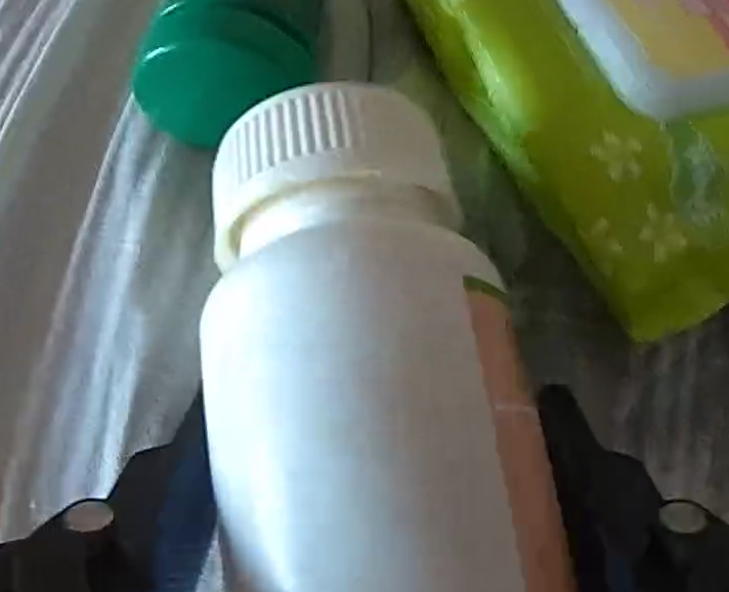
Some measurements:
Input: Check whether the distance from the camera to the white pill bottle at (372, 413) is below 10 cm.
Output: Yes
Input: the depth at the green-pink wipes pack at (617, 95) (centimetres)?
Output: Around 12 cm
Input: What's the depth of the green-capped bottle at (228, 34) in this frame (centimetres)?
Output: Around 12 cm
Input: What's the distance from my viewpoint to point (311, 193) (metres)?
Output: Around 0.10 m
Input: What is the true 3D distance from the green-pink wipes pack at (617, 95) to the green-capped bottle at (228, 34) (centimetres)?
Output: Around 8 cm
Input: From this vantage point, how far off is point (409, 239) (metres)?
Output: Around 0.09 m
